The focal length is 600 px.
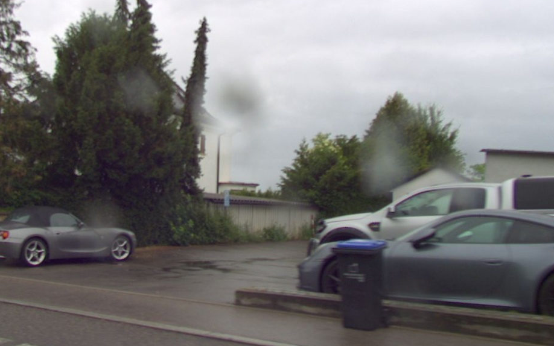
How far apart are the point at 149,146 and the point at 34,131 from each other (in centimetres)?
308

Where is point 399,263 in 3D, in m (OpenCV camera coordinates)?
(1.40, 1.04, 7.49)

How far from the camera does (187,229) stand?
18804 millimetres

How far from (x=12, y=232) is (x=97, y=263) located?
238cm

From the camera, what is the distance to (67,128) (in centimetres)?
1492

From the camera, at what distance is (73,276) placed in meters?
10.9

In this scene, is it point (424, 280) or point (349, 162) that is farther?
point (349, 162)

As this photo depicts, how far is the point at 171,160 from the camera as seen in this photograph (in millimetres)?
15868

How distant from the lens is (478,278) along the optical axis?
7.13 meters

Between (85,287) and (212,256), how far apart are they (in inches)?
296

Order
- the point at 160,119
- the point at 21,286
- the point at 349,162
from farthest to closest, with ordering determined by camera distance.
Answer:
1. the point at 349,162
2. the point at 160,119
3. the point at 21,286

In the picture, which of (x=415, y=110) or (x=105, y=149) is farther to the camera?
(x=415, y=110)

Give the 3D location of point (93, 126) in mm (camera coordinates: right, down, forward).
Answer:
(-4593, -1149, 14586)

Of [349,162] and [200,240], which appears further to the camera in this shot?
[349,162]

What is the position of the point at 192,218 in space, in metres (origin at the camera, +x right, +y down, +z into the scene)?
(-2.73, 1.42, 19.18)

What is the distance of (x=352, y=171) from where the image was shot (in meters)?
25.4

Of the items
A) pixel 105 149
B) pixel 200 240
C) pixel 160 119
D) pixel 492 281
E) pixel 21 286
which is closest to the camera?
pixel 492 281

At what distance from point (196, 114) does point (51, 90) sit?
5606 millimetres

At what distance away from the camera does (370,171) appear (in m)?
26.4

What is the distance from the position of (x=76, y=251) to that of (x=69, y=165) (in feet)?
9.89

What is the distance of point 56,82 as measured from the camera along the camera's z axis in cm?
1477

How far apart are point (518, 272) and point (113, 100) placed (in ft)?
34.3

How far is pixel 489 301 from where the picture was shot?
279 inches
